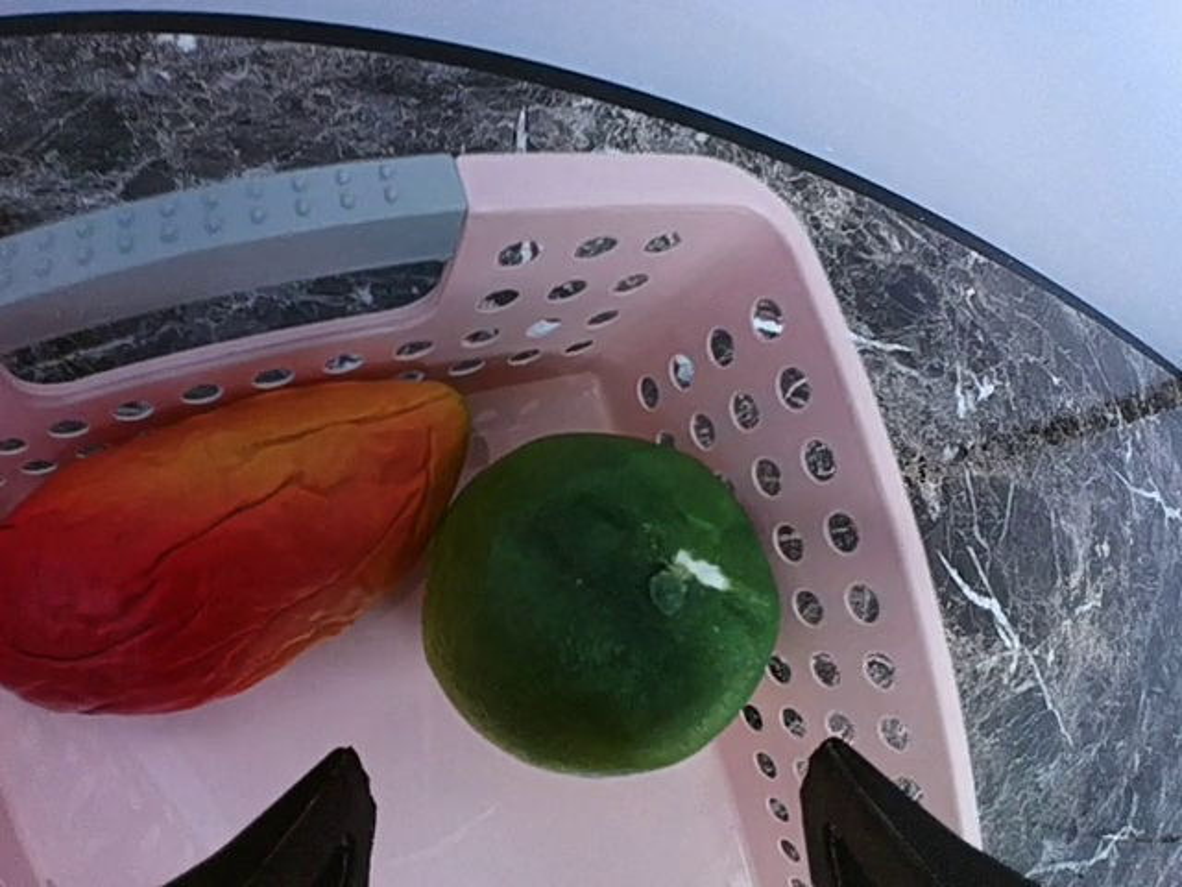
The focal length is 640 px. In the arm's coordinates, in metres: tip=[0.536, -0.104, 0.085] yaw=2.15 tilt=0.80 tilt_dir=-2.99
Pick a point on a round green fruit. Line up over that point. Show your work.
Round green fruit: at (601, 618)
Going straight down, the gripper lands at: (558, 765)
Gap right in the image ~ 0.005 m
Gap up in the image ~ 0.028 m
Image right, in the arm's axes = (cos(yaw), sin(yaw)) = (cos(2.15), sin(2.15)) = (-0.547, 0.837)
Image up, in the arm's axes = (-sin(yaw), cos(yaw)) = (-0.837, -0.547)
Move = gap right * image right + gap up * image up = 0.005 * (-0.547, 0.837) + 0.028 * (-0.837, -0.547) = (-0.026, -0.011) m
New position = tip + move = (0.536, -0.104) + (-0.026, -0.011) = (0.510, -0.115) m
Length of the move = sqrt((-0.026)**2 + (-0.011)**2) = 0.028 m
Already lined up (within 0.02 m)? 0.028 >= 0.02, so no
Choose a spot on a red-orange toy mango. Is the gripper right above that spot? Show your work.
Red-orange toy mango: at (187, 558)
Going straight down, the gripper lands at: (558, 765)
Gap right in the image ~ -0.066 m
Gap up in the image ~ 0.034 m
Image right, in the arm's axes = (cos(yaw), sin(yaw)) = (cos(2.15), sin(2.15)) = (-0.547, 0.837)
Image up, in the arm's axes = (-sin(yaw), cos(yaw)) = (-0.837, -0.547)
Move = gap right * image right + gap up * image up = -0.066 * (-0.547, 0.837) + 0.034 * (-0.837, -0.547) = (0.008, -0.074) m
New position = tip + move = (0.536, -0.104) + (0.008, -0.074) = (0.544, -0.178) m
Length of the move = sqrt(0.008**2 + (-0.074)**2) = 0.074 m
Lined up (within 0.02 m)? 0.074 >= 0.02, so no
